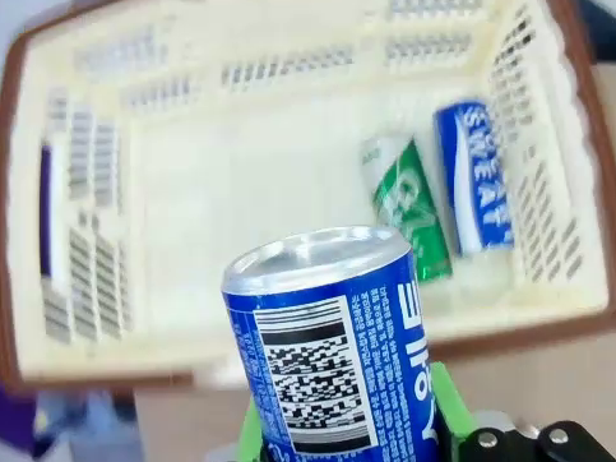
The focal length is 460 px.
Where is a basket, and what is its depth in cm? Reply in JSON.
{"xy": [179, 133], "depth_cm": 45.7}
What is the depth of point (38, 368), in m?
0.256
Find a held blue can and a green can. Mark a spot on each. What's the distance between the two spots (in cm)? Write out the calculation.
Held blue can: at (322, 351), depth ≈ 10.1 cm
Green can: at (410, 202), depth ≈ 37.4 cm
Difference in the image plane ≈ 9.2 cm
Depth difference = 37.4 − 10.1 = 27.3 cm
Distance = √(difference in the image plane² + depth difference²) = √(9.2² + 27.3²) = 28.8 cm
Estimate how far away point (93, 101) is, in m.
0.370
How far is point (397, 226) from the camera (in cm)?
37.7
